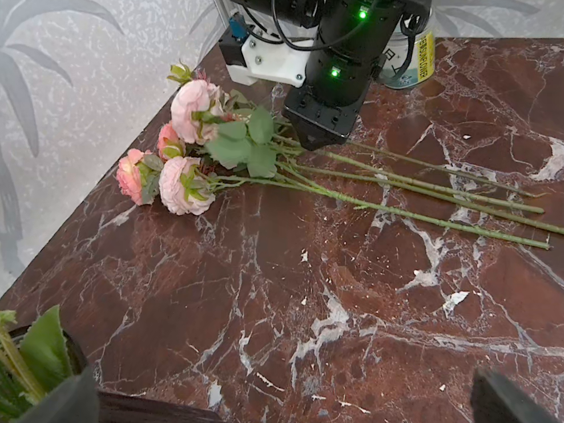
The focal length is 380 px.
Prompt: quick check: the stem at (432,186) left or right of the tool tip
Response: Right.

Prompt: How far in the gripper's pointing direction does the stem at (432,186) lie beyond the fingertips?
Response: 0.329 m.

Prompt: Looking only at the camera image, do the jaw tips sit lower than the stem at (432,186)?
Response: Yes.

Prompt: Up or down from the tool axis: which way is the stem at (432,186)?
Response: Down.

